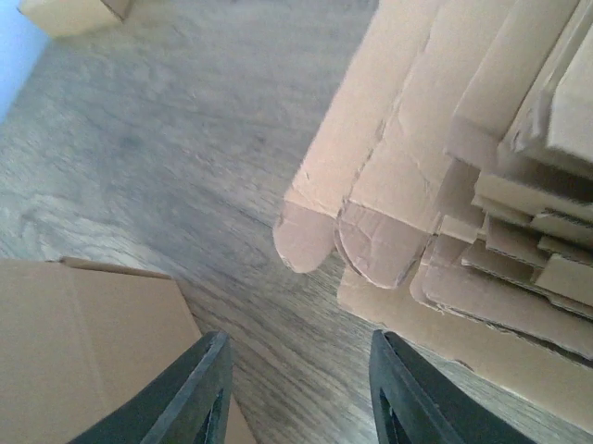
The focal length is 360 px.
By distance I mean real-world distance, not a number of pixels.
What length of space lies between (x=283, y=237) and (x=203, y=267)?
9.0cm

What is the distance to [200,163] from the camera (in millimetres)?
333

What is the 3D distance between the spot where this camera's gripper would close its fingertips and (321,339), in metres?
0.14

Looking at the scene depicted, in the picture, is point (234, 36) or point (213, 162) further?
point (234, 36)

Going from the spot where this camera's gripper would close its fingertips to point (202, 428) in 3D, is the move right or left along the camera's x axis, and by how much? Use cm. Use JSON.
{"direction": "left", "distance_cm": 2.1}

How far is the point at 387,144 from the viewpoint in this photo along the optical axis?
23.7cm

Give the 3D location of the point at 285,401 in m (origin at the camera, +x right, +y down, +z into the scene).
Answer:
(-0.006, 0.116, 0.232)

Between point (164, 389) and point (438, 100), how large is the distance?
0.23 m

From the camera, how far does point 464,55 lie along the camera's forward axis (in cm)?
23.2

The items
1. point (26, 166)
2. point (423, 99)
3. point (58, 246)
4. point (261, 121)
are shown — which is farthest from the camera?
point (26, 166)

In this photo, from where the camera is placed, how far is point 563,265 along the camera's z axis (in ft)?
0.45

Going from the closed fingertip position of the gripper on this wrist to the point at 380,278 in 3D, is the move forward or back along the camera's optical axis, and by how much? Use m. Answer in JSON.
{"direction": "forward", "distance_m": 0.093}

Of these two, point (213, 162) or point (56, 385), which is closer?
point (56, 385)

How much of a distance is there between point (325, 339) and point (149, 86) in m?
0.34

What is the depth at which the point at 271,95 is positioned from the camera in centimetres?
31.8

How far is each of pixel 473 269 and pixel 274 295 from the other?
13.3 cm

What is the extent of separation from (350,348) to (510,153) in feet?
0.46

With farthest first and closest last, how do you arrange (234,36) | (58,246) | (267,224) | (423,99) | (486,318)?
(58,246)
(234,36)
(267,224)
(423,99)
(486,318)

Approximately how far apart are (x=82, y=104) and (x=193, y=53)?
0.18m

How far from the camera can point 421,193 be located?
221 mm

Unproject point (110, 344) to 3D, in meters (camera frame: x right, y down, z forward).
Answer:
(-0.107, 0.071, 0.208)

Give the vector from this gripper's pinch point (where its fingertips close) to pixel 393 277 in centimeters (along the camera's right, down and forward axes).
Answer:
(5.0, -0.5, 9.5)

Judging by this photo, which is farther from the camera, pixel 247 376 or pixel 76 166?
pixel 76 166

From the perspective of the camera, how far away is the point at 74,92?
0.49 metres

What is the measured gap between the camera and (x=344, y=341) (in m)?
0.23

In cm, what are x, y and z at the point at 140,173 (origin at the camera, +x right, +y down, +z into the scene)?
(-15.9, -5.0, 37.0)

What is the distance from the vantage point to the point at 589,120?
0.13 metres
